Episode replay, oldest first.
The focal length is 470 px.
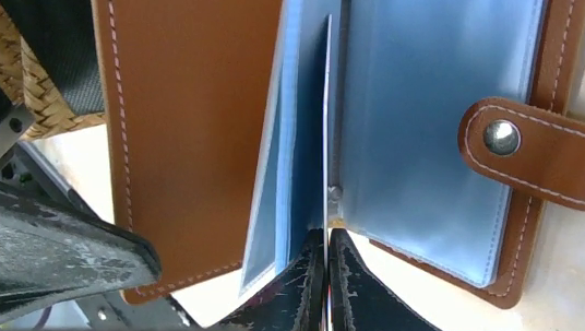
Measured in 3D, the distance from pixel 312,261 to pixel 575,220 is 7 cm.
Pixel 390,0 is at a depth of 14 cm.
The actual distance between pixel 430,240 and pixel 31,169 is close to 42 cm.
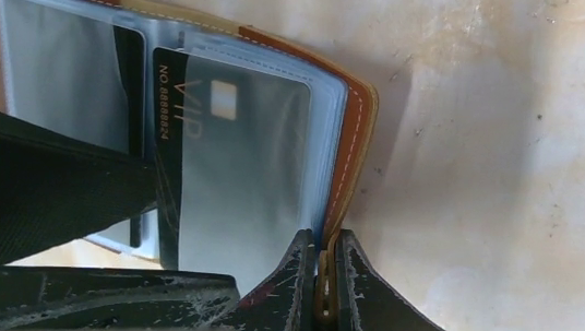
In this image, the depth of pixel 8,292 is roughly 10 cm.
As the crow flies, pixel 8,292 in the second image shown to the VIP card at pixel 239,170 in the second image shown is 7 cm.
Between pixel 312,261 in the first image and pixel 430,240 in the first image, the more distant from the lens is pixel 430,240 in the first image.
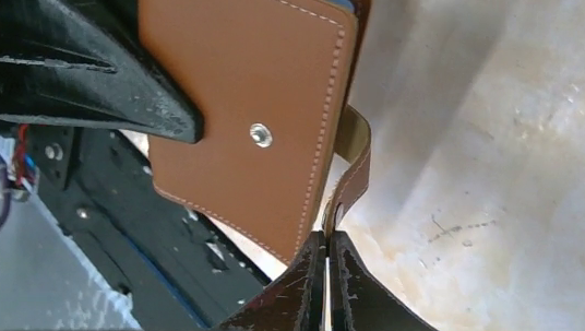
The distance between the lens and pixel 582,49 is 16 cm.
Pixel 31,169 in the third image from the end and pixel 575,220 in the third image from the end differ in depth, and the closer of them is pixel 575,220 in the third image from the end.
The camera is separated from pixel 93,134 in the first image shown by 36 cm.
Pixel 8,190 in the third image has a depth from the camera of 47 cm.
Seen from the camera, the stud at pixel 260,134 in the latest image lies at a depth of 16 cm.
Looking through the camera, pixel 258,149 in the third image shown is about 16 cm away.
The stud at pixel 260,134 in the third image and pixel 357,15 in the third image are 5 cm apart.
